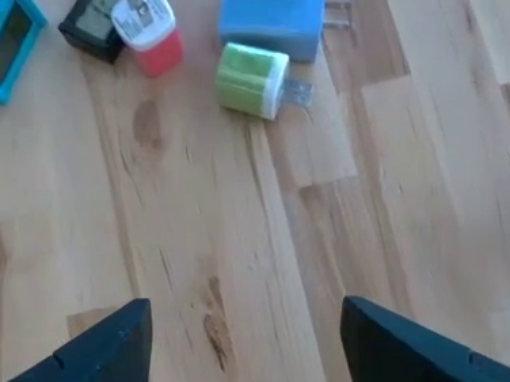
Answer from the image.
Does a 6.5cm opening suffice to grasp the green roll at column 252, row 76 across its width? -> yes
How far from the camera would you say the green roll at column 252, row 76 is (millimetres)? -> 228mm
